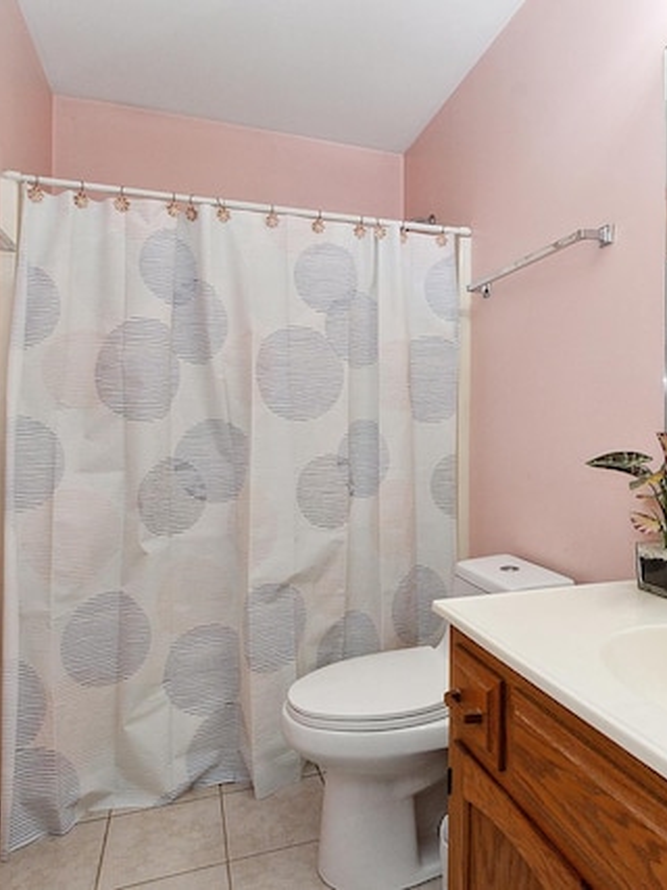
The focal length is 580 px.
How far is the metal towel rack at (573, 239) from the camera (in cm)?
141.2
